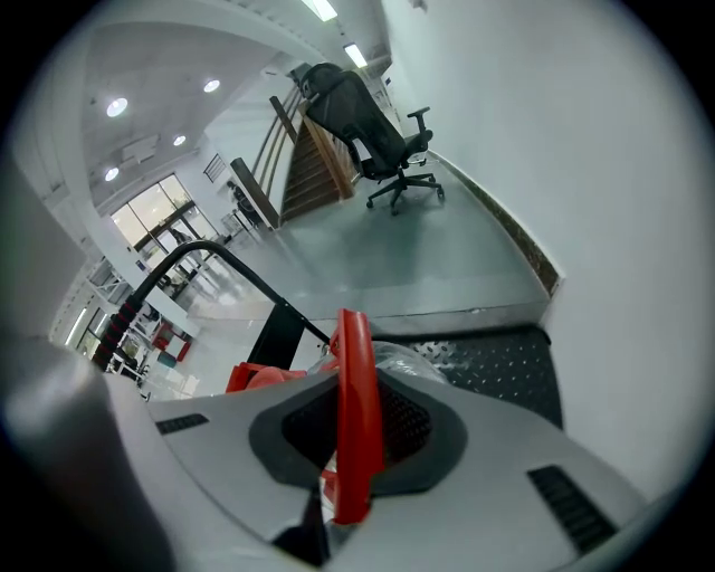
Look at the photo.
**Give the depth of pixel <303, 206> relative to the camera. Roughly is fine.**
8 ft

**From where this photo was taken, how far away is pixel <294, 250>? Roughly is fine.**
5 ft

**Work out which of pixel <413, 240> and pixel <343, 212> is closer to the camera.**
pixel <413, 240>

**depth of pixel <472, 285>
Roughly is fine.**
2 ft

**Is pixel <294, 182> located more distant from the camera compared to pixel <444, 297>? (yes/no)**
yes

